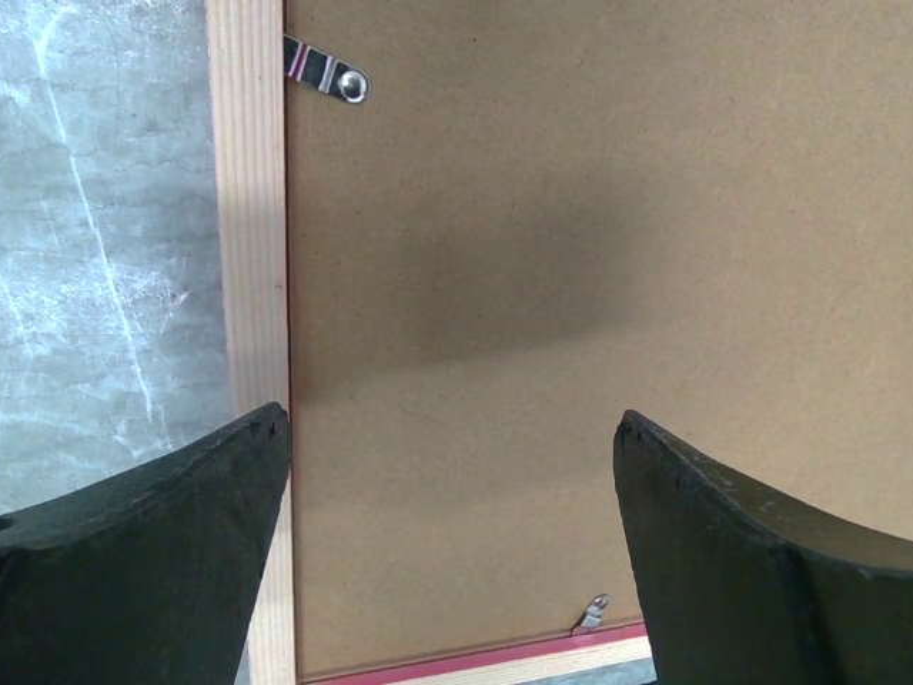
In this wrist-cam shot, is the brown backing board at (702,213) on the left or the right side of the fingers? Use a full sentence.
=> With the gripper as reference, the brown backing board at (702,213) sits to the right.
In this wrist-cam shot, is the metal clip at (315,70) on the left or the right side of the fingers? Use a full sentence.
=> With the gripper as reference, the metal clip at (315,70) sits to the left.
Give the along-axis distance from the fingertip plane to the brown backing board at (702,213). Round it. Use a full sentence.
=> To be level with the brown backing board at (702,213), the gripper must still advance 7 centimeters.
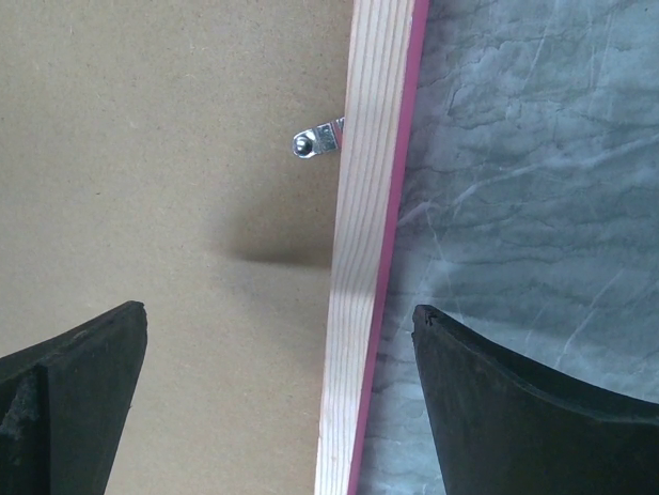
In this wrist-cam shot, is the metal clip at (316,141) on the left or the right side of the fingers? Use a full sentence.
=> With the gripper as reference, the metal clip at (316,141) sits to the right.
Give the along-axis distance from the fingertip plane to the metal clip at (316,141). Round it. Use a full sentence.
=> To be level with the metal clip at (316,141), the gripper must still advance 4 centimeters.
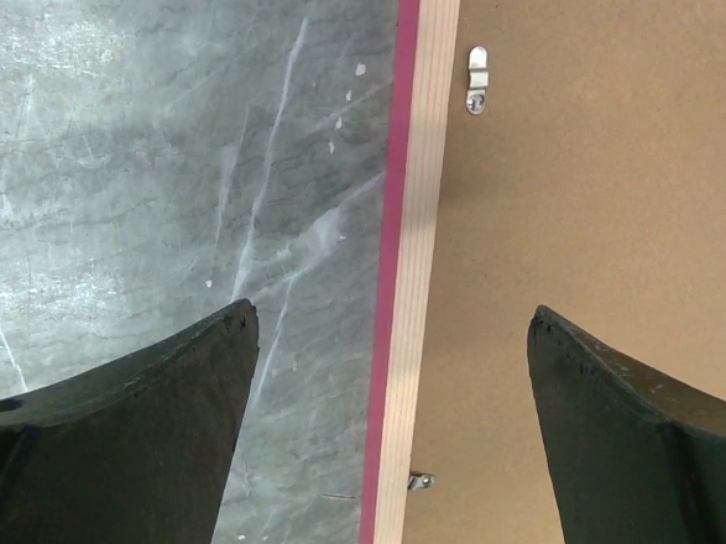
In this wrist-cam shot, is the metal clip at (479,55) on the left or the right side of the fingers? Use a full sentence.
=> With the gripper as reference, the metal clip at (479,55) sits to the right.
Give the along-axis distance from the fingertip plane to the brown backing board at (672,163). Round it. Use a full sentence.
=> To be level with the brown backing board at (672,163), the gripper must still advance 11 centimeters.
